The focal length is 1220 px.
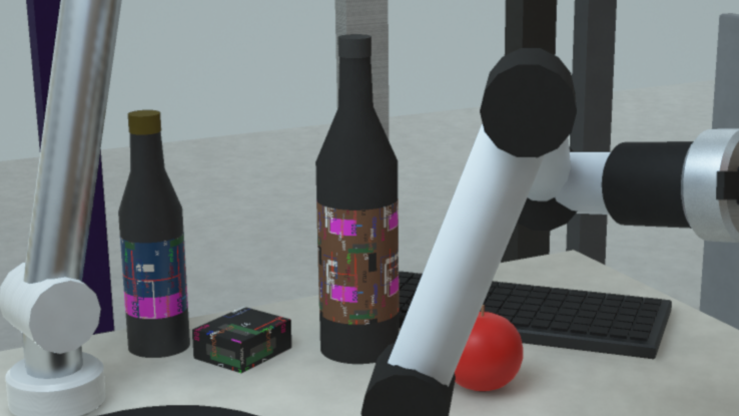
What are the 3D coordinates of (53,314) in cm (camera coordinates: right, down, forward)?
(-26.1, 8.8, 101.0)

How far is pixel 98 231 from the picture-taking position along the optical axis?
2.857 meters

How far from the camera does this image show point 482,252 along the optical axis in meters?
0.797

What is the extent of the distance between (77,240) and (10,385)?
13.8 cm

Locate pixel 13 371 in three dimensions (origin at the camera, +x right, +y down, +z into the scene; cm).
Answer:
(-30.6, 14.0, 105.2)

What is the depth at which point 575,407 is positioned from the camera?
1.050m

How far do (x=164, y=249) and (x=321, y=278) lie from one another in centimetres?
14.9

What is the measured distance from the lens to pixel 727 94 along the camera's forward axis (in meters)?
2.815

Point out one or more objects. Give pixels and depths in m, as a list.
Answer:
- bottle (356, 220): 1.104 m
- box (241, 339): 1.126 m

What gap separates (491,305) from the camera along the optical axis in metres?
1.240

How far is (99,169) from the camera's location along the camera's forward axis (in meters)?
2.822

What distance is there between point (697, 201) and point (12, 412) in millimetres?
597

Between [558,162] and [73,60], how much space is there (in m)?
0.406

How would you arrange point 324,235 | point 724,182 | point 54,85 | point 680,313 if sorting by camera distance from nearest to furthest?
point 724,182
point 54,85
point 324,235
point 680,313

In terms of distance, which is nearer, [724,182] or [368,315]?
[724,182]

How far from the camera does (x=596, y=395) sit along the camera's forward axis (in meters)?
1.072

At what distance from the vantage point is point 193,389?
1095 millimetres
